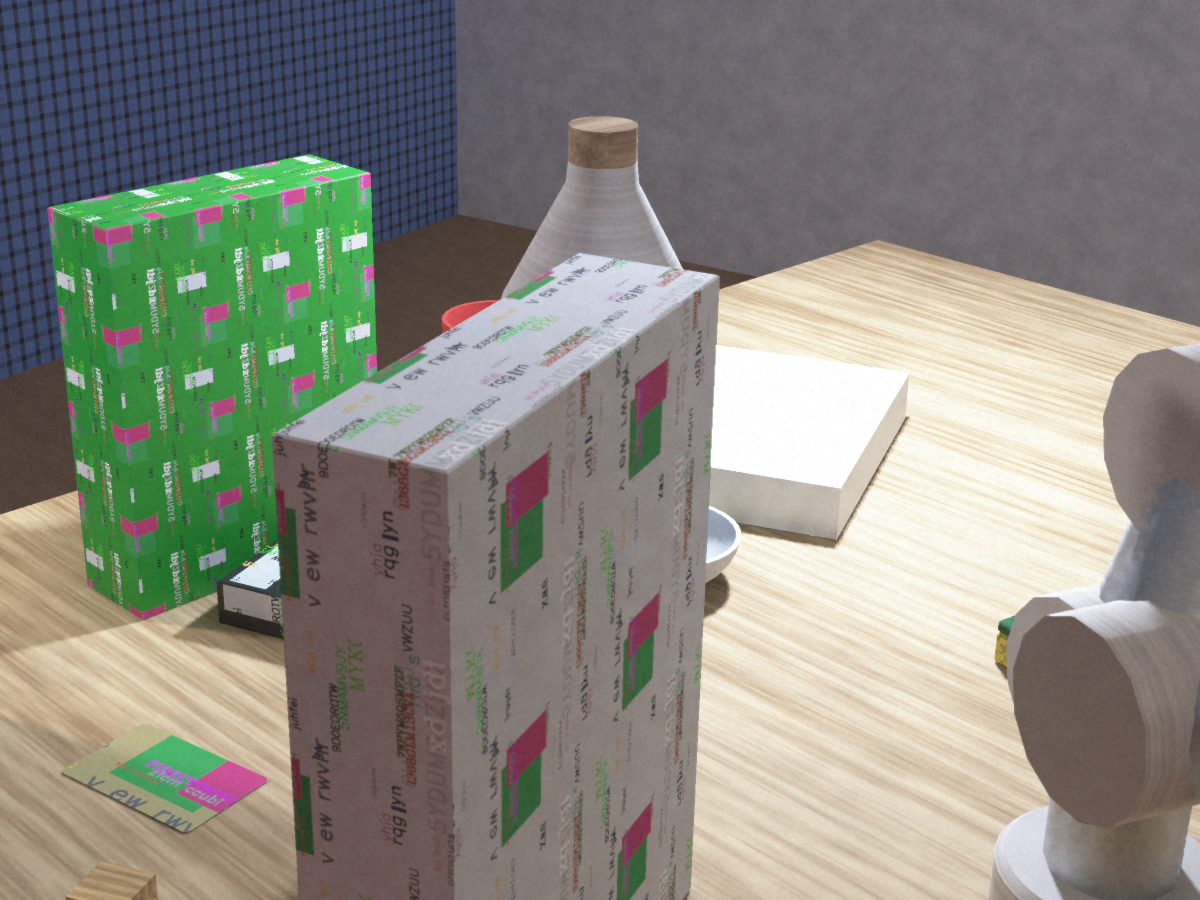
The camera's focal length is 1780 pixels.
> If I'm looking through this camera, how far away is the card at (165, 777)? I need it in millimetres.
853 millimetres
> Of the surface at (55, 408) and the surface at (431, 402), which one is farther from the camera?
the surface at (55, 408)
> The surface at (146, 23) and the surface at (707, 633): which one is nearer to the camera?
the surface at (707, 633)
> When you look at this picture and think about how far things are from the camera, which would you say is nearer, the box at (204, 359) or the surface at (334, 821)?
the surface at (334, 821)
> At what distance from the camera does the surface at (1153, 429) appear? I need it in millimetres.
625 millimetres
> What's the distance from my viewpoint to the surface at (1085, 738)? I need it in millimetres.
596 millimetres
